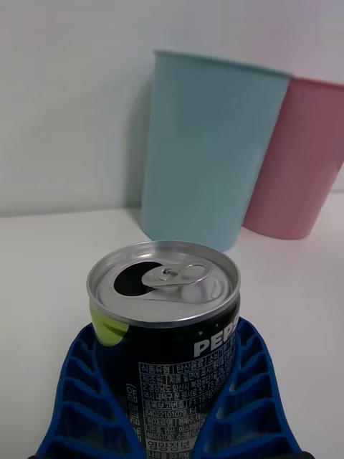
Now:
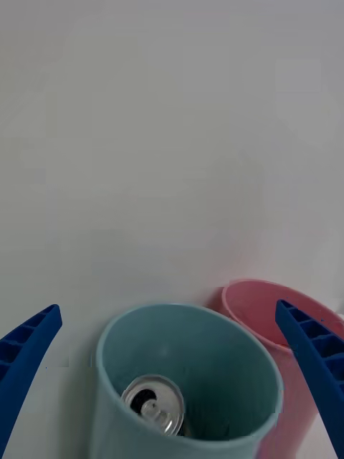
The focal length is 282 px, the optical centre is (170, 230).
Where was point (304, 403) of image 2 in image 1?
[324, 144]
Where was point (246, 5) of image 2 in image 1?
out of view
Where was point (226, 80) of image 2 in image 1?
out of view
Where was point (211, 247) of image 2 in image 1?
[255, 26]
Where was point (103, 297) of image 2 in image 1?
[163, 39]
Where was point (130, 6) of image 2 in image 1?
out of view
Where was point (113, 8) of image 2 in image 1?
out of view
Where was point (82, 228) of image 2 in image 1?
out of view
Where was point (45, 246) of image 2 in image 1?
out of view
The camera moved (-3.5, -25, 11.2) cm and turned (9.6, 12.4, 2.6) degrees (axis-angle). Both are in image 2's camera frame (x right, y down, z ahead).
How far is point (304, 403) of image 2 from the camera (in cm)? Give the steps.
Same point in image 1: (324, 144)
Lens distortion: small
Without the rotation = (324, 144) rotated by (-9.6, -12.4, -2.6) degrees = (246, 194)
Parallax in y = 194 − 403 = -209 px
Pixels from centre = 194 − 230 = -36 px
Depth = (focal length × move down − pixels from centre × move ahead) ÷ parallax = (282 × (-25) − (-36) × 11.2) ÷ (-209) = (-7050 − (-403.2)) ÷ (-209) = -6646.8 ÷ (-209) = 31.8 cm
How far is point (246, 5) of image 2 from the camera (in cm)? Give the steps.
Same point in image 1: out of view, so can't triangulate
Depth ≈ 26.3 cm
